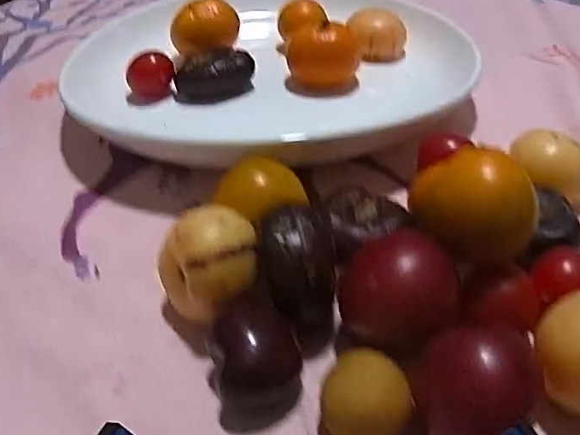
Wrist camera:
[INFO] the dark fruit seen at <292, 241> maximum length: 4.0 centimetres.
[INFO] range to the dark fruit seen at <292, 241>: 16.5 centimetres.
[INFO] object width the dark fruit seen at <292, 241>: 2.4 centimetres.
